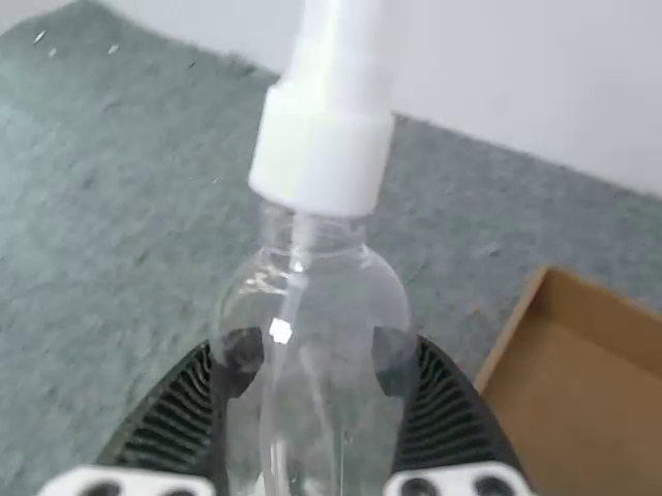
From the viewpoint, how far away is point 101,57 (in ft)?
1.96

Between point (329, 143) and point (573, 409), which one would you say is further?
point (573, 409)

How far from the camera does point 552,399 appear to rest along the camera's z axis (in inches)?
13.29

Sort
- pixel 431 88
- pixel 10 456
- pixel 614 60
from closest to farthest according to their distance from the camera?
pixel 10 456, pixel 614 60, pixel 431 88

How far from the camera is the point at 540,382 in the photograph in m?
0.34

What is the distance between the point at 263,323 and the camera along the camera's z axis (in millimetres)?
101

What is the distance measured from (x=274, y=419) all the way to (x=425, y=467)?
1.40 inches

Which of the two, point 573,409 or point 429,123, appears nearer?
point 573,409

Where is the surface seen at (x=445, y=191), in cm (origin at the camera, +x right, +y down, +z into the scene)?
(10.3, -5.6, 45.7)

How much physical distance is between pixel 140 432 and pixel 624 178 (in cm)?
51.3

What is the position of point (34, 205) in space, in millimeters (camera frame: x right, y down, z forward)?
(-271, -39, 416)

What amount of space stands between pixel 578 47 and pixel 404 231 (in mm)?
217

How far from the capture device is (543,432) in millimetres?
324

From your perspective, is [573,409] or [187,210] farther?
[187,210]

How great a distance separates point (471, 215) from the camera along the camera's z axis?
439 mm

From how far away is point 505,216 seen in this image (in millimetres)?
442

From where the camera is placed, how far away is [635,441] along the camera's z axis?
32.3 cm

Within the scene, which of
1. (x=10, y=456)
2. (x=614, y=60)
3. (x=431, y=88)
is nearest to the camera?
(x=10, y=456)

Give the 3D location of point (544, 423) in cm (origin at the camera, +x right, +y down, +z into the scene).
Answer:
(14.3, 12.2, 32.7)

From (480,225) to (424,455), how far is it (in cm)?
36.8

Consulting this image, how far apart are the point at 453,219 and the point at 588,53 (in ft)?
0.59

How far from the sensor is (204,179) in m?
0.45

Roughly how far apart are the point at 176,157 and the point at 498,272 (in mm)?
332
